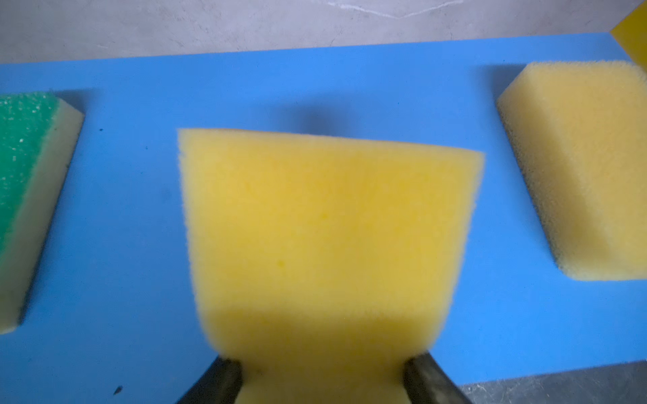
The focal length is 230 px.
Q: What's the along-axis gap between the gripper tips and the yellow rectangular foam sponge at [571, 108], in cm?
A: Estimated 6 cm.
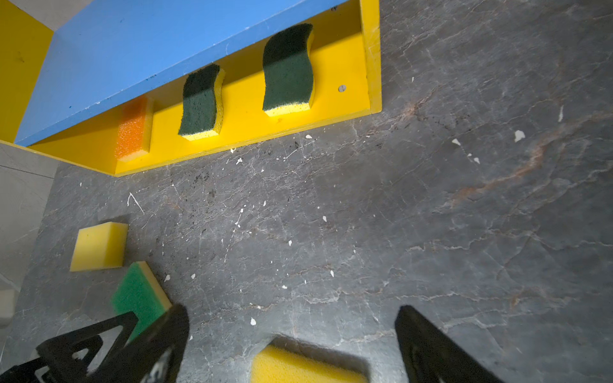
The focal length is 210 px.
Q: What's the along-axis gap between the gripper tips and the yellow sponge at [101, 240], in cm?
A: Estimated 24 cm.
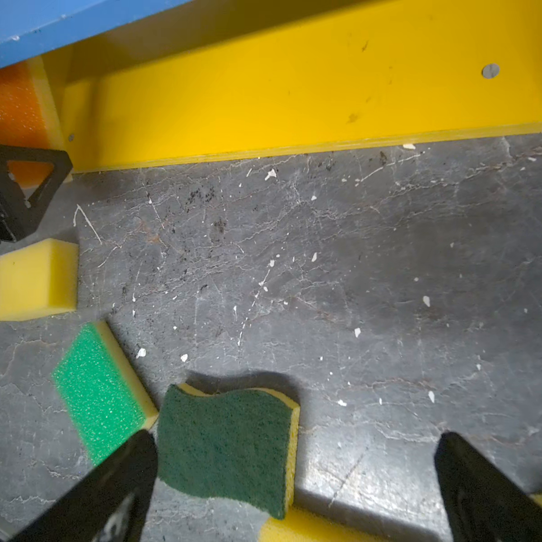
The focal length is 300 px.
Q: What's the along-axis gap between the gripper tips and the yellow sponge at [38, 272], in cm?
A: Estimated 23 cm.
